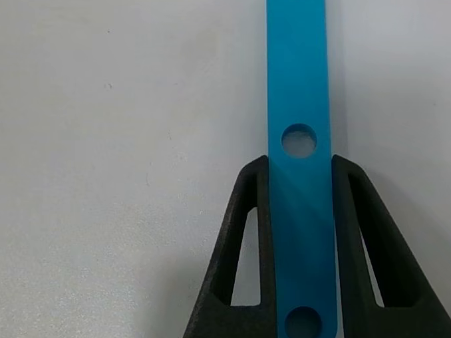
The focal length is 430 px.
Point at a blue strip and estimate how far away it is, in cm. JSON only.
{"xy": [299, 82], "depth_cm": 11.4}
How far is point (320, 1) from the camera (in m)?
0.116
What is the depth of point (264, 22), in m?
0.121
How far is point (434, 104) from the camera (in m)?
0.119
